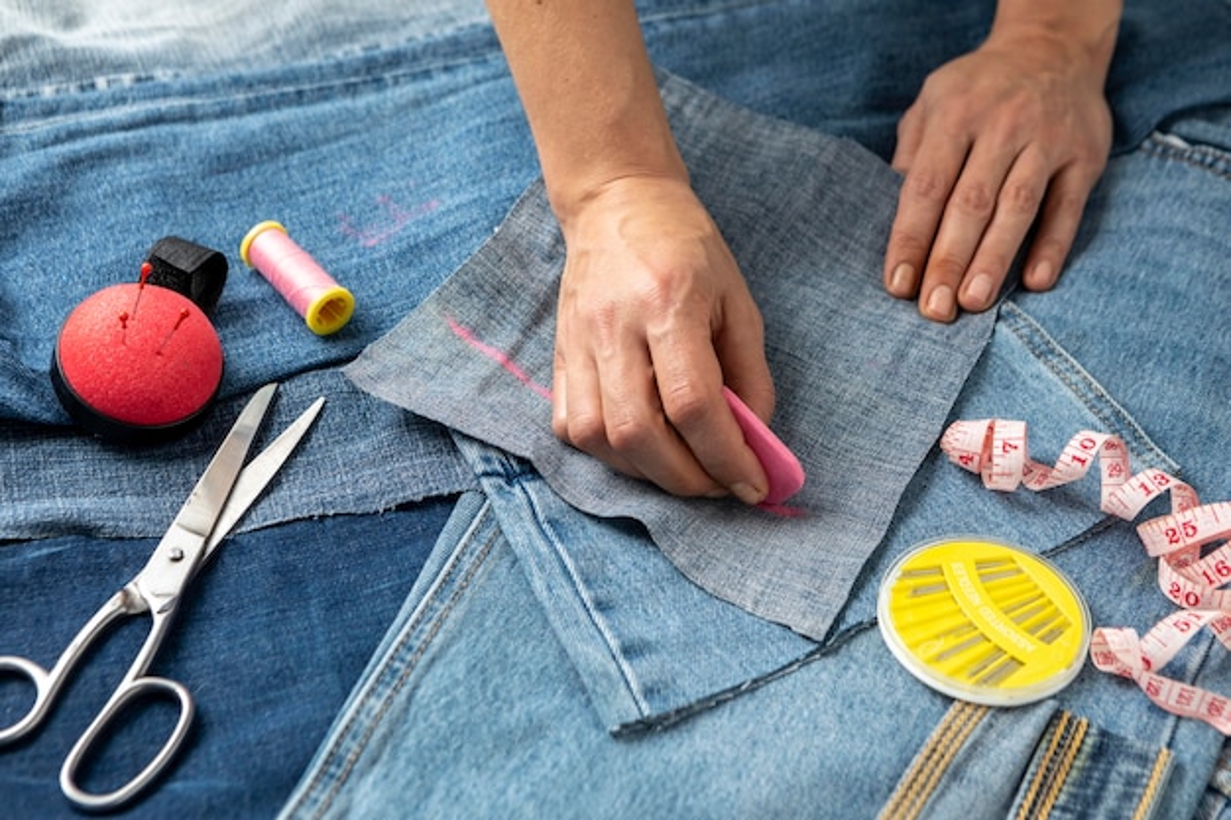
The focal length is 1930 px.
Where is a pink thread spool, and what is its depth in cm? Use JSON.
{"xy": [297, 278], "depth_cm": 61.2}
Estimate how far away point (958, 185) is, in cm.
65.7
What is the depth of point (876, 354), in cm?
61.7
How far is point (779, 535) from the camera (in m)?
0.564
